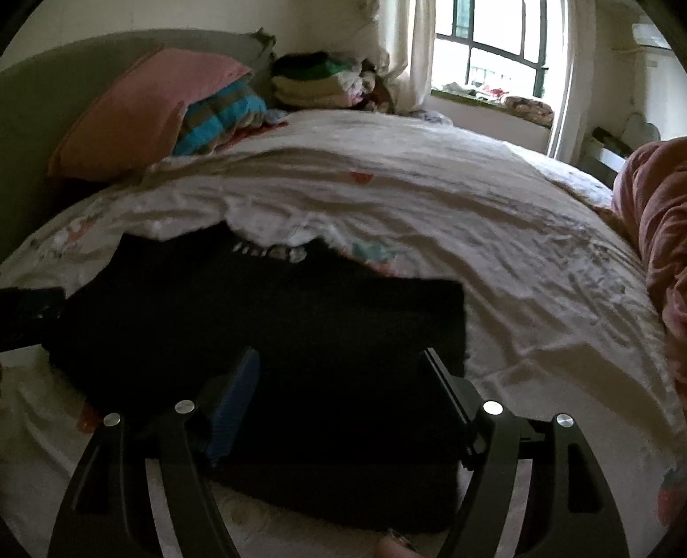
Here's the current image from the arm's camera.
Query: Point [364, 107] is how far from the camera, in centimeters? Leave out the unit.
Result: 154.0
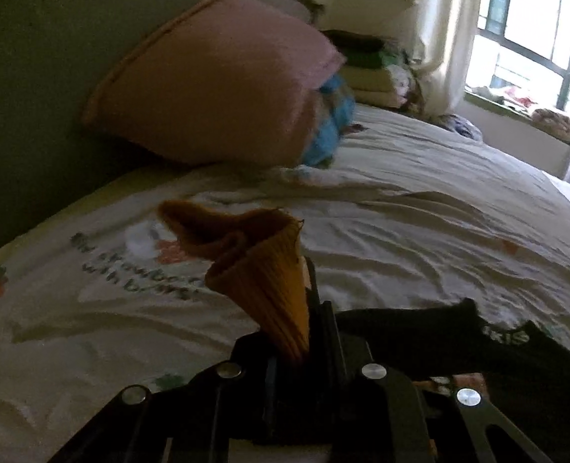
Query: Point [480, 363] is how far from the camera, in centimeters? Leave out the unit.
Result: 28.7
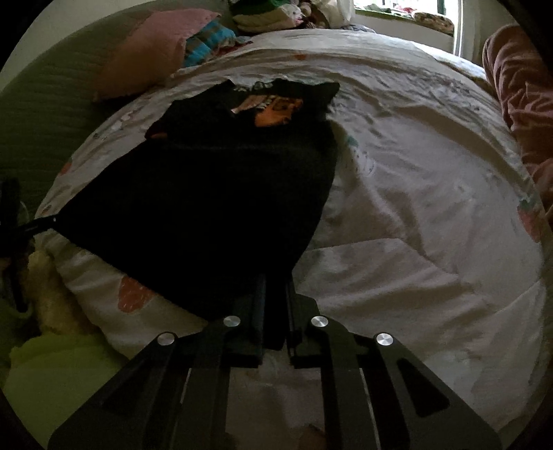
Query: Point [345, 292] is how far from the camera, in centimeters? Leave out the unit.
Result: 14.9
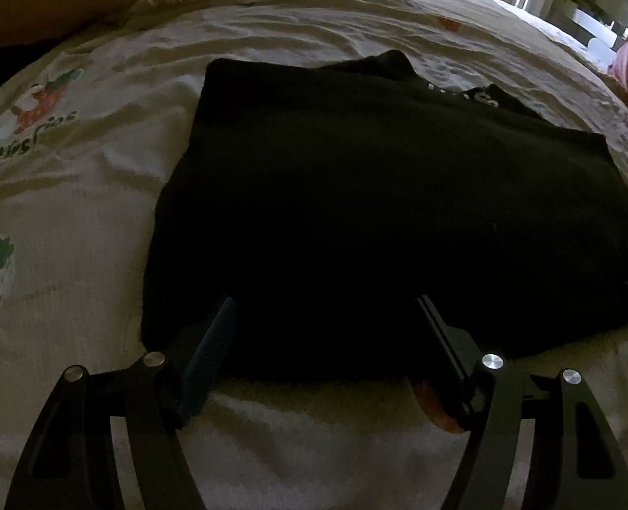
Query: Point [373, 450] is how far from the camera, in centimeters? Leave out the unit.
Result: 10.3
